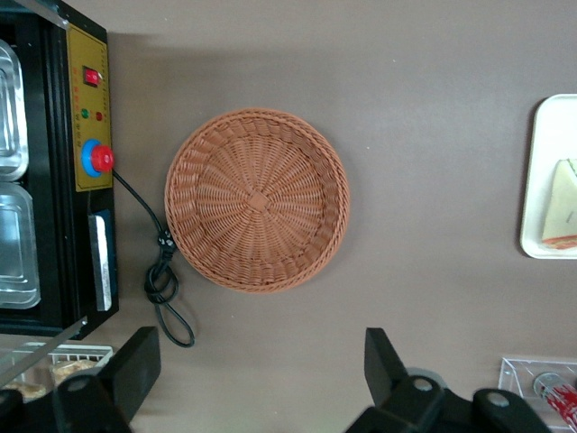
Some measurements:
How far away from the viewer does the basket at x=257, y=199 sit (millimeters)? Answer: 588
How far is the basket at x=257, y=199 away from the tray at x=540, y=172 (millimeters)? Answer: 468
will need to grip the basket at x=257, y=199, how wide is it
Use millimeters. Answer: 289
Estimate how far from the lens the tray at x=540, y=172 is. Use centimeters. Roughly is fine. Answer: 57
